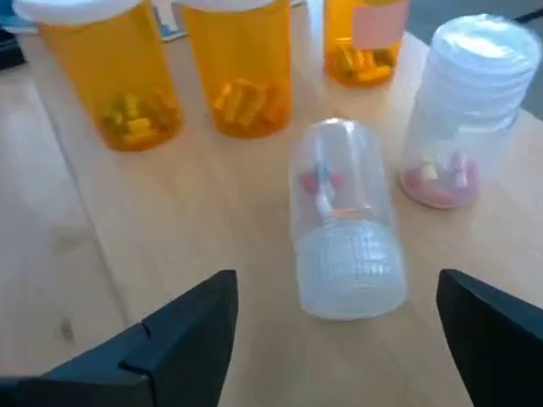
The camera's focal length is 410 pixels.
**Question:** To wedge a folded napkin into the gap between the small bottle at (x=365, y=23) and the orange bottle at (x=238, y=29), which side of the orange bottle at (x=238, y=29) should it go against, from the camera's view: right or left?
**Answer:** right

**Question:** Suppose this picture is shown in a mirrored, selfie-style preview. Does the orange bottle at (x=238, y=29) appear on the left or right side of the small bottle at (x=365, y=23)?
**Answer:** right

